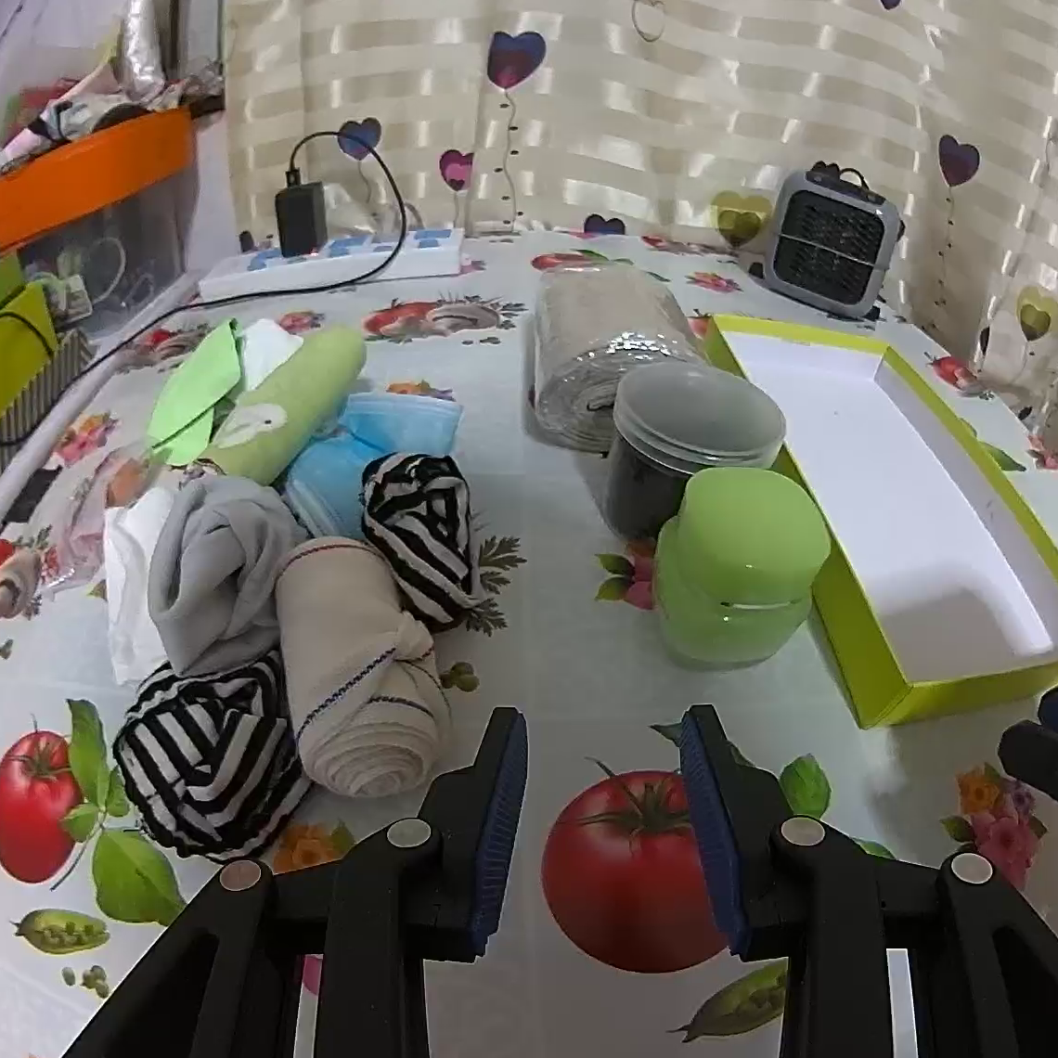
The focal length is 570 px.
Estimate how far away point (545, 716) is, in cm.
19.2
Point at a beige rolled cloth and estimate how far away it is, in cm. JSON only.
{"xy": [360, 679], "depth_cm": 14.5}
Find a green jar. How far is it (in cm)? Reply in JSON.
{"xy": [736, 568], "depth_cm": 16.7}
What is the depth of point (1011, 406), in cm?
68.1
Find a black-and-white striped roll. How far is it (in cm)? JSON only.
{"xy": [207, 772], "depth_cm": 13.2}
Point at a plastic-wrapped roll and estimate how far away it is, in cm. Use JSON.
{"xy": [601, 354], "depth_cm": 24.4}
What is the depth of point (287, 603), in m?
0.162
